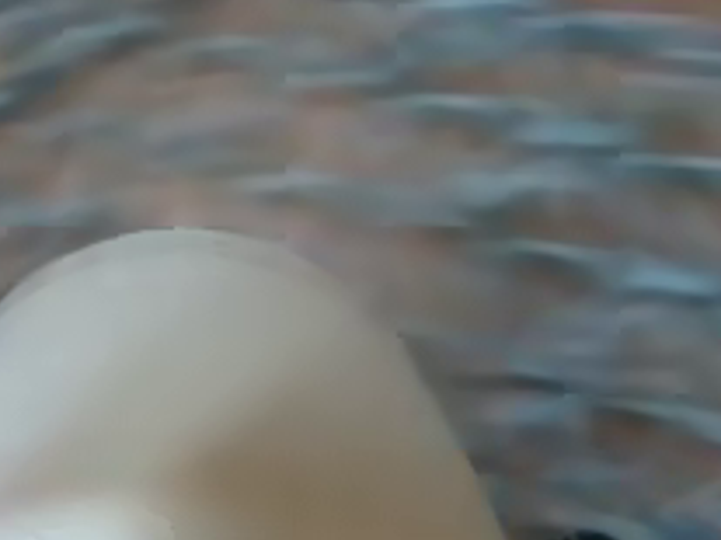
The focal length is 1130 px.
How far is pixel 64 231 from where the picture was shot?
36.1cm

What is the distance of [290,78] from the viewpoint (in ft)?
1.214

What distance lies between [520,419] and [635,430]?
3.4 cm

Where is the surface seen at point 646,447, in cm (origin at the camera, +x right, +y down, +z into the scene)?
(8.2, 5.2, 36.0)

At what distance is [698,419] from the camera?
1.189 feet

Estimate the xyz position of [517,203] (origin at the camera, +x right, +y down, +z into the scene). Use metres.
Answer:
(0.047, -0.021, 0.369)

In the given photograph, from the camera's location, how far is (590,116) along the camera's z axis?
373mm

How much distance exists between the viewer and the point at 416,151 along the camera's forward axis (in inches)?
14.54

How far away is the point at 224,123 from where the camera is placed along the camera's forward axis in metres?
0.368

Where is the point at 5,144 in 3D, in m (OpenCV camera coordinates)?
(-0.119, -0.042, 0.363)

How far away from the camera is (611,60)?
375 millimetres

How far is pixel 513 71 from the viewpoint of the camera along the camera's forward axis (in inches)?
14.68

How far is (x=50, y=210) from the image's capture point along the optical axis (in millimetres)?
362
